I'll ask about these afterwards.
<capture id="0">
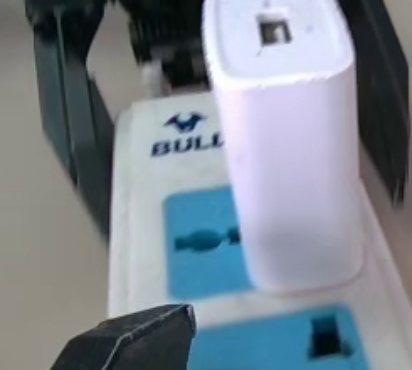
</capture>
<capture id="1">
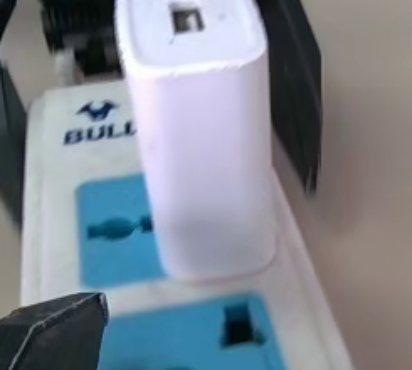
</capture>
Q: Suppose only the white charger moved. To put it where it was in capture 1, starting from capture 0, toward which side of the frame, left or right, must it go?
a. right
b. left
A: b. left
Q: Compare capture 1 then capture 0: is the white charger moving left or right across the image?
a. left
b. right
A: b. right
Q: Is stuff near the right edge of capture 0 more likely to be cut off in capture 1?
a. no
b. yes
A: a. no
